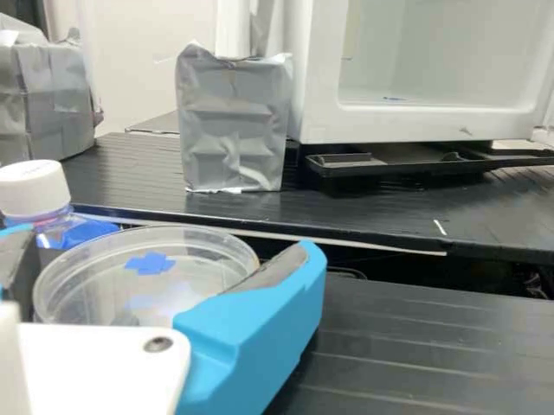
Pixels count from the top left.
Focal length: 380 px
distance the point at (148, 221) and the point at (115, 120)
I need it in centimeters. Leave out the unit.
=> 82.7
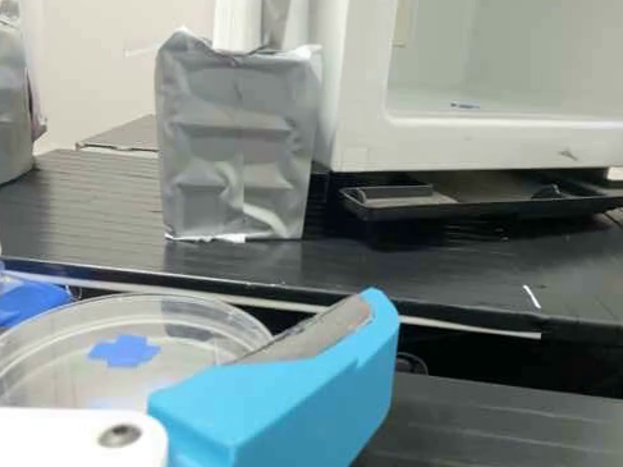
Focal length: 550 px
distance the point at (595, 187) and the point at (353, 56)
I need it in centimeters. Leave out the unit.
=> 26.0
